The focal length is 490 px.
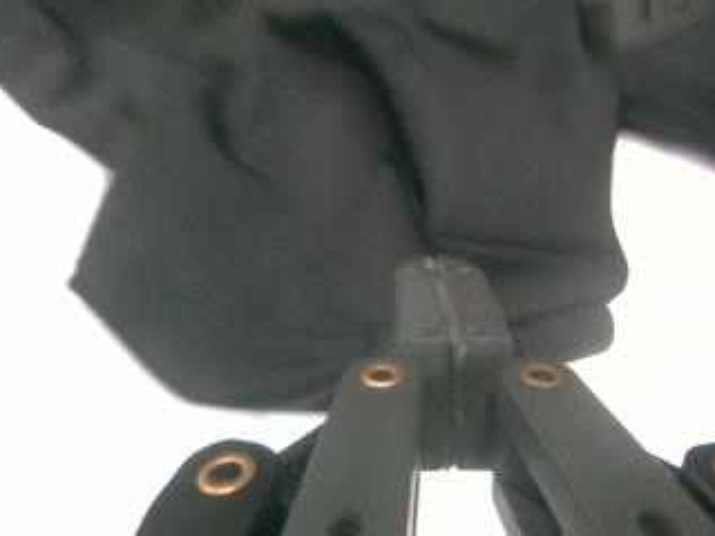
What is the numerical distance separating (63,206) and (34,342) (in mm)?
46

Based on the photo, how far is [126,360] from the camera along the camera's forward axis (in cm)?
13.8

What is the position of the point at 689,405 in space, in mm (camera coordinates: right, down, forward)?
(115, 48, 160)

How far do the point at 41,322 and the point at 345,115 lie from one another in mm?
126

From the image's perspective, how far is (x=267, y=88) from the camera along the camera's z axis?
0.194 m

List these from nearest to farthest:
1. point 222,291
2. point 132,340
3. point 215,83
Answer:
1. point 132,340
2. point 222,291
3. point 215,83

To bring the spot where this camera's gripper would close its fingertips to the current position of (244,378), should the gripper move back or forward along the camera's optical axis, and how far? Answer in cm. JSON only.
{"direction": "forward", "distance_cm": 2.7}

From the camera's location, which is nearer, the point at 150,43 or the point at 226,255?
the point at 226,255

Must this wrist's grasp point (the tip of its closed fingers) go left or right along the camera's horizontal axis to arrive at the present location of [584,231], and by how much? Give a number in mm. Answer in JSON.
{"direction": "right", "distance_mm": 71}

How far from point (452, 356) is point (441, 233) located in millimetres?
105

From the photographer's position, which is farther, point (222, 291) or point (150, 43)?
point (150, 43)

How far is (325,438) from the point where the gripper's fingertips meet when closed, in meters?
0.057

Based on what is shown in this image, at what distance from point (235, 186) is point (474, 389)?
0.413 feet

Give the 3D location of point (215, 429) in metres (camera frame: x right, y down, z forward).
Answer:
(-0.036, 0.041, 0.124)

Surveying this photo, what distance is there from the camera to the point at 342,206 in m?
0.179

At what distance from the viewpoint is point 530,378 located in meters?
0.070

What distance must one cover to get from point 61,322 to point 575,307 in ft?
0.547

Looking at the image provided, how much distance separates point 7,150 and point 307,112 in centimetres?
10.3

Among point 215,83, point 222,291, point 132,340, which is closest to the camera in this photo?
point 132,340

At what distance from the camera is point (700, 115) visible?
0.225 meters

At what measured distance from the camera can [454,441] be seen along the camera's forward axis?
8.0 centimetres

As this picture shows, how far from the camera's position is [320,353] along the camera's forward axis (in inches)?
5.95

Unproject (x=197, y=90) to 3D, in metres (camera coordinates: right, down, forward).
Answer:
(-0.061, -0.068, 0.189)

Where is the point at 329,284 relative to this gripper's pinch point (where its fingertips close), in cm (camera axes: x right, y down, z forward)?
(-2.6, -0.1, 5.4)

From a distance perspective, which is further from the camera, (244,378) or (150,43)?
(150,43)

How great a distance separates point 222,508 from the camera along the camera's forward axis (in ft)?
0.174

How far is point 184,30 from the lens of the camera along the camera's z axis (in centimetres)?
19.9
